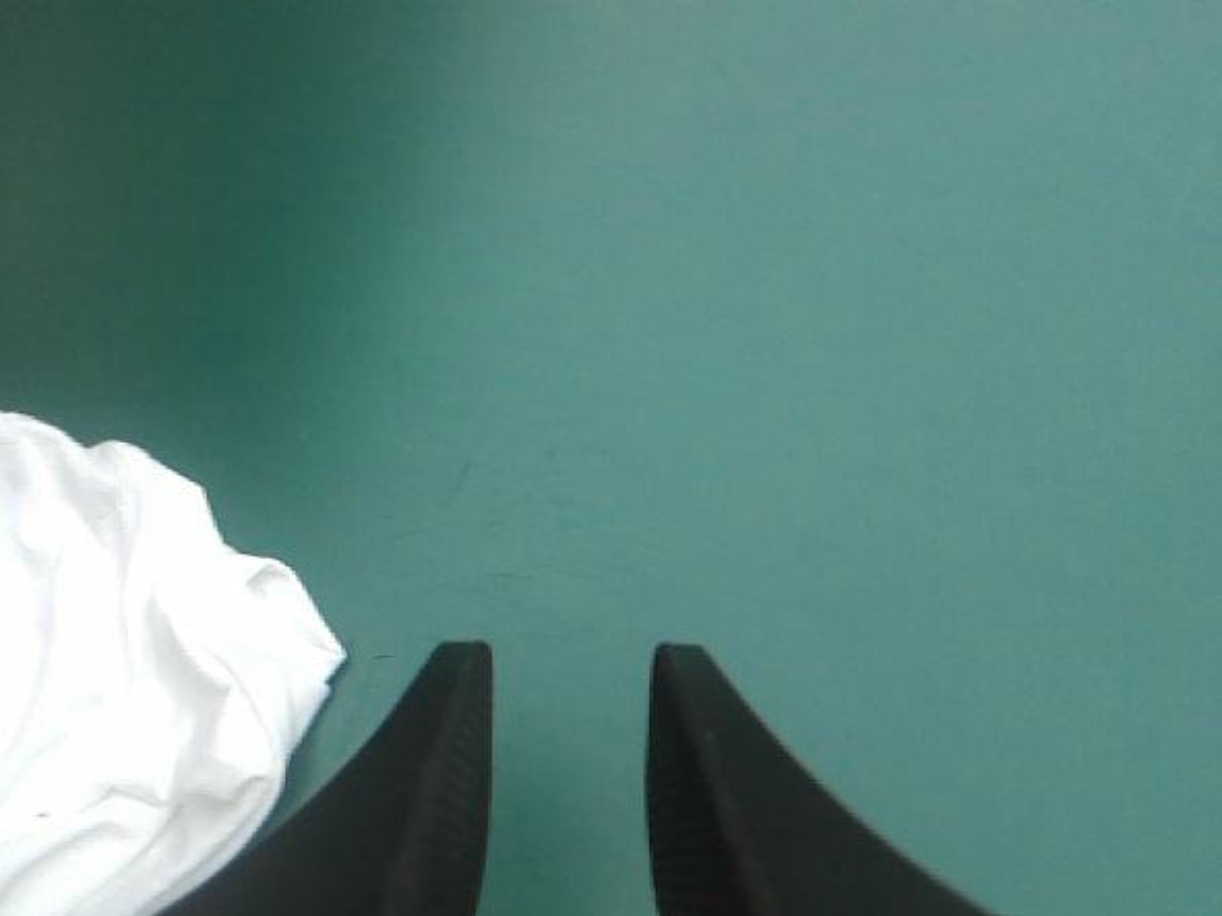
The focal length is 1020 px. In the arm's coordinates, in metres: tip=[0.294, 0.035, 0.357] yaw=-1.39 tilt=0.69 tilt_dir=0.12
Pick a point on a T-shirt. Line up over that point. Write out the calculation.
T-shirt: pixel (67, 662)
Spot straight below the gripper: (516, 766)
Offset right in the picture: about -0.169 m
Offset up in the picture: about 0.035 m
Picture right, in the arm's axes = (cos(yaw), sin(yaw)) = (cos(-1.39), sin(-1.39)) = (0.180, -0.984)
Picture up, in the arm's axes = (-sin(yaw), cos(yaw)) = (0.984, 0.180)
Move = offset right * picture right + offset up * picture up = -0.169 * (0.180, -0.984) + 0.035 * (0.984, 0.180) = (0.004, 0.173) m
Goal = tip + move = (0.294, 0.035) + (0.004, 0.173) = (0.298, 0.208) m
Distance to move = sqrt(0.004^2 + 0.173^2) = 0.173 m
Lined up to begin with (within 0.02 m)? 0.173 >= 0.02, so no
